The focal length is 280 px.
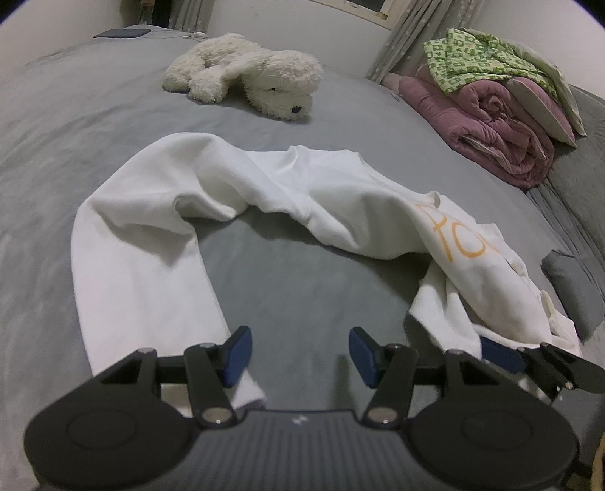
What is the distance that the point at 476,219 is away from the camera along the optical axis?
1.376 feet

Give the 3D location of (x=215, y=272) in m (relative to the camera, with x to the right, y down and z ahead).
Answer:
(-0.056, 0.003, 0.184)

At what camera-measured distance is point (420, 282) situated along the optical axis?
0.812 ft

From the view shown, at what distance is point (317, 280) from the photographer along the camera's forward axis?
21.0 centimetres

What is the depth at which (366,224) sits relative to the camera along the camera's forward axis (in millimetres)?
221

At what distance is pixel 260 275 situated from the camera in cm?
19.5

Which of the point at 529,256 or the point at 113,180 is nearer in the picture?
the point at 113,180

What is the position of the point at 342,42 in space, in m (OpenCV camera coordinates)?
(0.336, -1.773, 1.692)

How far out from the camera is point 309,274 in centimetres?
21.1

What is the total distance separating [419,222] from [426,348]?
0.10 meters

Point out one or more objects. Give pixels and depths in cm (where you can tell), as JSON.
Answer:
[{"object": "grey bed", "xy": [295, 286], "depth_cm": 19.9}, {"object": "grey cushion", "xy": [570, 291]}, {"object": "white sweatshirt", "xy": [340, 211], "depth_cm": 22.5}, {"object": "white plush dog", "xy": [249, 76], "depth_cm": 35.5}, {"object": "rolled pink quilt", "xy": [498, 128], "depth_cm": 67.8}]

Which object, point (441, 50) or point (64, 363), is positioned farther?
point (441, 50)

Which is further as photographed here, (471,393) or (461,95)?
(461,95)

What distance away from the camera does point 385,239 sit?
22.6 cm

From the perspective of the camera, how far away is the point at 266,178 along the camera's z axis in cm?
22.5

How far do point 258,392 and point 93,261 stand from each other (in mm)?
131

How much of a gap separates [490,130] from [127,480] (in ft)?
3.41

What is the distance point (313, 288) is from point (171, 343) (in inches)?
4.16
